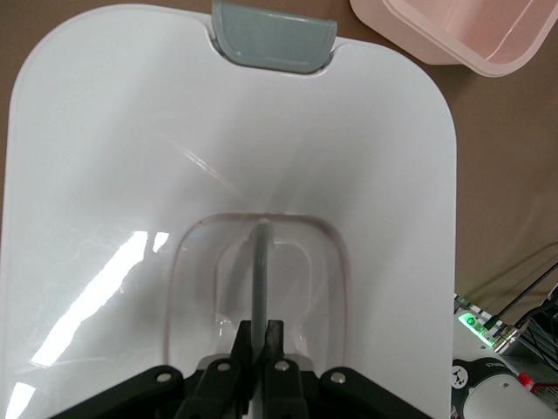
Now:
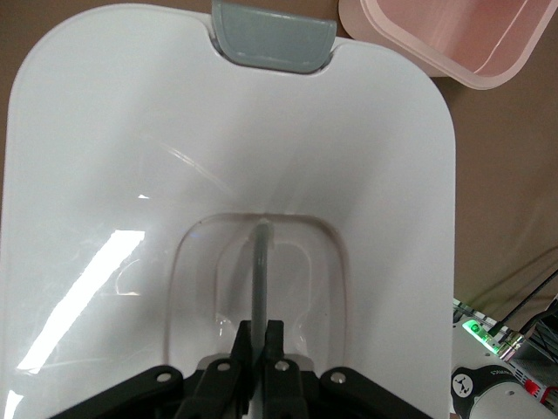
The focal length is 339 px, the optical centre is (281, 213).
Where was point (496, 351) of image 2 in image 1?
[491, 344]
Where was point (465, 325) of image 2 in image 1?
[461, 318]
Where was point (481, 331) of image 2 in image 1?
[477, 324]
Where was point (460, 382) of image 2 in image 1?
[455, 374]
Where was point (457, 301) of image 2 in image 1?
[454, 295]
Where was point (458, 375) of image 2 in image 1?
[453, 367]
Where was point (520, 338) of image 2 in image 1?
[515, 332]
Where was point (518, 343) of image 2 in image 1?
[512, 337]
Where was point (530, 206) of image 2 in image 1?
[530, 201]
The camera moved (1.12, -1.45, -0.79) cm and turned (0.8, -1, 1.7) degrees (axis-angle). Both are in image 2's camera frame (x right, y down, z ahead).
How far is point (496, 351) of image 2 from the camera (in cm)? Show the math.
Match in image 1: (491, 344)
Lens distortion: small
With the camera's turn undone = (491, 344) rotated by (-0.8, 1, -1.7) degrees = (504, 344)
Parallax in x = 504 - 496 = 8 px, too small to triangulate
Estimated depth: about 62.8 cm
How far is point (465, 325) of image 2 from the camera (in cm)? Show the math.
Match in image 1: (461, 318)
Lens distortion: small
With the camera's turn undone = (461, 318) rotated by (-0.8, 1, -1.7) degrees = (473, 319)
Parallax in x = 473 - 465 = 8 px, too small to triangulate
Estimated depth: about 66.4 cm
